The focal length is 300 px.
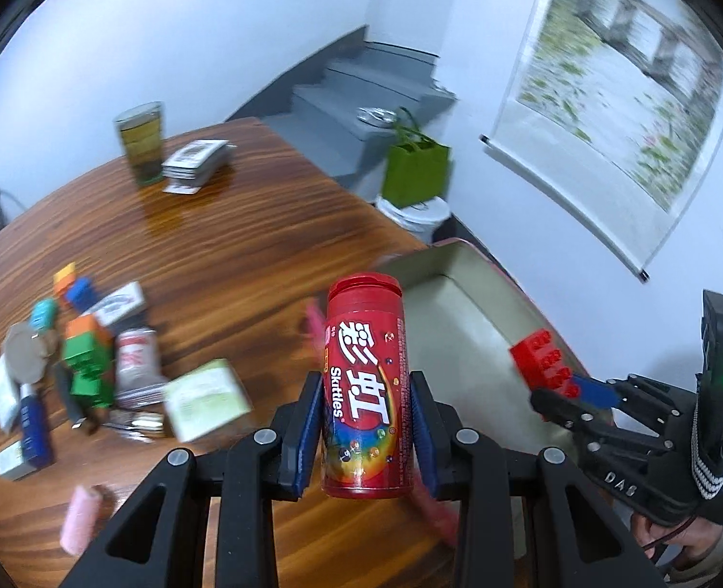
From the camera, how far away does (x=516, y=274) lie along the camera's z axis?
1.122m

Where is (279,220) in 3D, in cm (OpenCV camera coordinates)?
(-10.3, -9.3, 35.4)

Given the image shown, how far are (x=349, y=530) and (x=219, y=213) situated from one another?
0.380 metres

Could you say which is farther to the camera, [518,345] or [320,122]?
[320,122]

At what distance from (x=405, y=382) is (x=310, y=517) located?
0.484 ft

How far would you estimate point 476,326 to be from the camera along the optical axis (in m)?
0.289

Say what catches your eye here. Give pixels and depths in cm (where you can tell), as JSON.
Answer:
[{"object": "wooden table", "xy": [233, 233], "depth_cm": 32.8}, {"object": "brick", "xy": [543, 363], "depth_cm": 17.0}, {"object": "blue tube", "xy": [33, 428]}, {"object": "green-white carton", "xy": [206, 404], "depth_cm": 16.1}, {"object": "pink roller", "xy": [79, 517]}, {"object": "open tin box", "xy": [456, 291], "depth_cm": 31.5}]

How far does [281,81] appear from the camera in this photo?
1.440 m

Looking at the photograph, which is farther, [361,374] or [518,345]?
[518,345]

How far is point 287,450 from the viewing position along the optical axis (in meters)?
0.070

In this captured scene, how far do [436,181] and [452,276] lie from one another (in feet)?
3.345

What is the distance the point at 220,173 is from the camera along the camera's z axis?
416 millimetres

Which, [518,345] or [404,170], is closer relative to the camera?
[518,345]

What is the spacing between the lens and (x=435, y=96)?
3.394ft

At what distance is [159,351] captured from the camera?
0.220 metres

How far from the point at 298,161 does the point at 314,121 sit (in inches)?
47.57

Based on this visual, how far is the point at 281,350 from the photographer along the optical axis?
244 mm

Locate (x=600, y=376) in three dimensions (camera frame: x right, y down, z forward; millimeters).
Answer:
(923, 305, 826)
